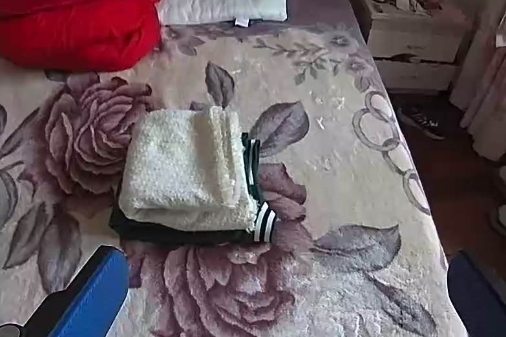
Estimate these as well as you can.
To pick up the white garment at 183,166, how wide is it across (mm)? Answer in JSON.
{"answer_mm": 282}
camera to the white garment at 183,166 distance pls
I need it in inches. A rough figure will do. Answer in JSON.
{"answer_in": 35}
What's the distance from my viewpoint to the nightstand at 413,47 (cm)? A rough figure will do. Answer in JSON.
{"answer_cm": 196}
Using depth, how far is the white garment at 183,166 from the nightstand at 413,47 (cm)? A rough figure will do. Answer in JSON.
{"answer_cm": 149}
